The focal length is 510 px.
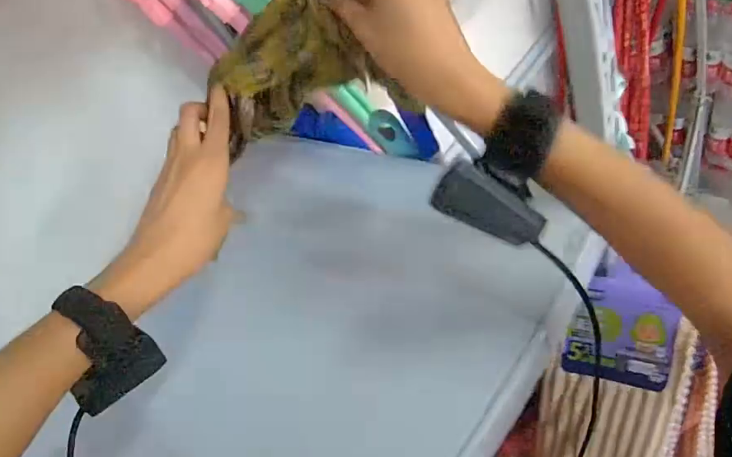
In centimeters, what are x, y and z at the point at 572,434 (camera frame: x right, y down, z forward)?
(22.3, 22.2, 48.1)

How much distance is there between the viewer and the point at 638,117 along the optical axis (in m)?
1.205

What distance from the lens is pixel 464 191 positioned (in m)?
0.299

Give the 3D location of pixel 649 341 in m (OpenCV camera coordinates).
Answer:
(0.267, 0.107, 0.415)

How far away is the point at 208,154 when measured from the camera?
1.119 feet

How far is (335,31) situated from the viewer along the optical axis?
1.146ft

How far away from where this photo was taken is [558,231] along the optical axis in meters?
0.395

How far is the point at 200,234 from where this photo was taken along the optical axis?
32.1cm

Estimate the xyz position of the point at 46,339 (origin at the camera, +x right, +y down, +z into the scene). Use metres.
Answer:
(-0.174, 0.062, 0.233)

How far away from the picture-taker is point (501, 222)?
0.981ft

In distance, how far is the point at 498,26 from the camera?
1.270m

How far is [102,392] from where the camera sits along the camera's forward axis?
27.6cm
